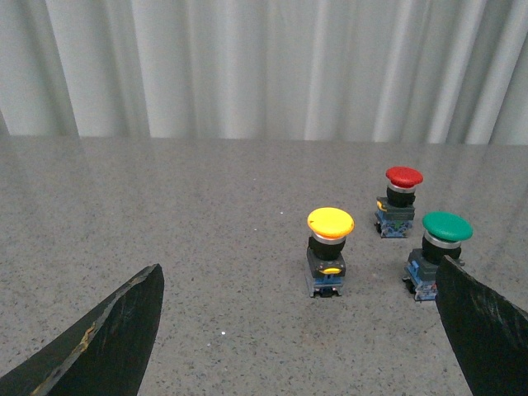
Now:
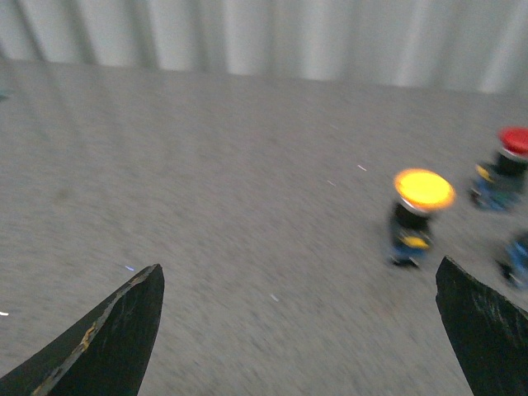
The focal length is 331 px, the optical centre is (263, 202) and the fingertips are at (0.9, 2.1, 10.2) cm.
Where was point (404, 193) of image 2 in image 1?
[315, 228]
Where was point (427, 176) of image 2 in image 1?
[331, 210]
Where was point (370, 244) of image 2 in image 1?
[296, 280]
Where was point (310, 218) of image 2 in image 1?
[238, 263]
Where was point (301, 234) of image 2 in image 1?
[231, 280]
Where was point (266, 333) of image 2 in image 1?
[202, 381]
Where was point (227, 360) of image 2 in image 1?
out of view
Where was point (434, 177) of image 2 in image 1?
[337, 211]
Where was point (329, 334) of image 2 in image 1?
[265, 370]
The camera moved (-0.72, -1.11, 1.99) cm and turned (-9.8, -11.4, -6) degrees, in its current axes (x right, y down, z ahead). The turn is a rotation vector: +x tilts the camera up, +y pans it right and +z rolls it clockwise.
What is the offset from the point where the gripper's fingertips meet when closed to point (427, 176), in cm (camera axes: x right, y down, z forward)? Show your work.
Match in image 1: (331, 210)
Lens distortion: small, but there's too little parallax to triangulate reliably
Depth by eye ~ 25.5 cm
Right of the camera ~ 12.8 cm
Down from the camera ~ -2.1 cm
Offset = (right, down, depth) - fingertips = (12.8, -2.1, 25.5) - (0.9, 2.1, 10.2) = (11.9, -4.2, 15.3) cm
If I closed now, would that point be between the fingertips? no
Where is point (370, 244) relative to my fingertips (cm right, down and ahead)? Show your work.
Match in image 1: (296, 280)
Lens distortion: small
Without the rotation = (296, 280) rotated by (9.8, 11.4, 6) degrees = (357, 230)
Disparity in y = 230 - 244 = -14 px
Pixels from centre = 230 - 202 = 28 px
Depth = (focal length * move down - pixels from centre * move ahead) / disparity = (331 * (-1.11) - 28 * 1.99) / (-14) = (-367.41 - 55.72) / (-14) = -423.13 / (-14) = 30.2 cm
Right of the camera = (x - centre x) * depth / focal length = (370 - 263) * 30.2 / 331 = 9.8 cm
Down from the camera = (y - centre y) * depth / focal length = (244 - 202) * 30.2 / 331 = 3.8 cm
Offset = (right, down, depth) - fingertips = (9.8, 3.8, 30.2) - (0.9, 2.1, 10.2) = (8.9, 1.7, 20.0) cm
If I closed now, would that point be between the fingertips? no
